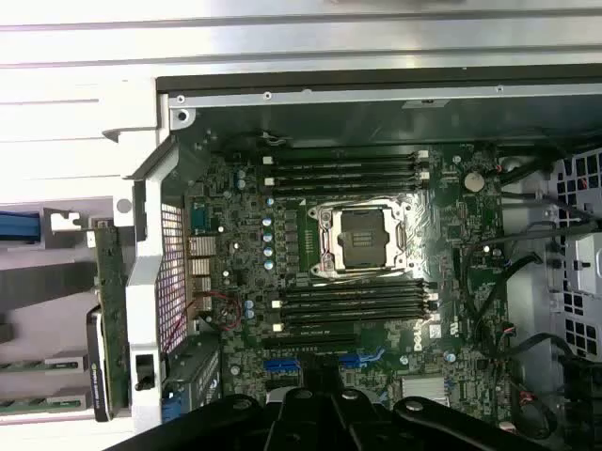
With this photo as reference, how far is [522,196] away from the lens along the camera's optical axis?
0.38 metres

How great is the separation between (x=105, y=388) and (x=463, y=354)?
32.4cm

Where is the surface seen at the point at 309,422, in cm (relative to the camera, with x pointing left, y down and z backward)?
(-0.2, 4.7, -9.0)

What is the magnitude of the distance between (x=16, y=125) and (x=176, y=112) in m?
0.28

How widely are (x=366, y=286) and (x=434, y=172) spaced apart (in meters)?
0.13

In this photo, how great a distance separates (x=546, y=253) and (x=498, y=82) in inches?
9.09

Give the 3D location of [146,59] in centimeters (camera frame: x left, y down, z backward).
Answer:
(16.0, -17.7, -38.2)

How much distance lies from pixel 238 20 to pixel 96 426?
17.39 inches

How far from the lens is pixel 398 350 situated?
361 millimetres

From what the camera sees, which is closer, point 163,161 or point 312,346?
point 163,161

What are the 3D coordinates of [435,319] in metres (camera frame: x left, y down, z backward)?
(-0.132, 0.088, -0.360)

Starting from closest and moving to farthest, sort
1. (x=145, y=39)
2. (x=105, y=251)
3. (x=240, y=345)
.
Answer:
(x=105, y=251) < (x=240, y=345) < (x=145, y=39)

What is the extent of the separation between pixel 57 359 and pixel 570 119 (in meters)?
0.48

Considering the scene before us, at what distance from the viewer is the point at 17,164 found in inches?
14.78

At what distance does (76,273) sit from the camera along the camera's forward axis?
350 millimetres

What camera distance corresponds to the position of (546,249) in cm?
37.2

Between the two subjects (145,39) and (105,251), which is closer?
(105,251)

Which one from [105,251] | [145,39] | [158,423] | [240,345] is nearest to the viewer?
[158,423]

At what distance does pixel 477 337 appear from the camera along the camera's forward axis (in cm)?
36.0

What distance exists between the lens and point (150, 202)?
225 mm

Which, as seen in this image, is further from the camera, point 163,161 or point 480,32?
point 480,32

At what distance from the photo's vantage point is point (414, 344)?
1.186 feet

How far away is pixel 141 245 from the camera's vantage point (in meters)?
0.22
